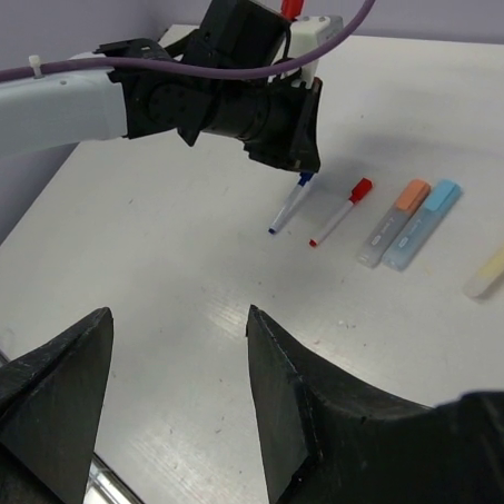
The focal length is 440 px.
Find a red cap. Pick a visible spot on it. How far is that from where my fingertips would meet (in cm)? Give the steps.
Where the fingertips would meet: pixel (177, 319), depth ≈ 14.9 cm
Red cap: pixel (364, 188), depth ≈ 52.7 cm
Ahead = object depth - fingertip depth = 52.7 - 14.9 = 37.8 cm
Right of the fingertips ≈ 21.2 cm
Down from the fingertips ≈ -11.0 cm
Straight-line distance = √(ahead² + right² + down²) = √(37.8² + 21.2² + (-11.0)²) = 44.7 cm
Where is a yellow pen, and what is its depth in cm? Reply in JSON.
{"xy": [502, 262], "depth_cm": 42.3}
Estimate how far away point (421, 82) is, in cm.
57.2
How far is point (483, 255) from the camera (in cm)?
44.3
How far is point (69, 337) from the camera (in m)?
0.113
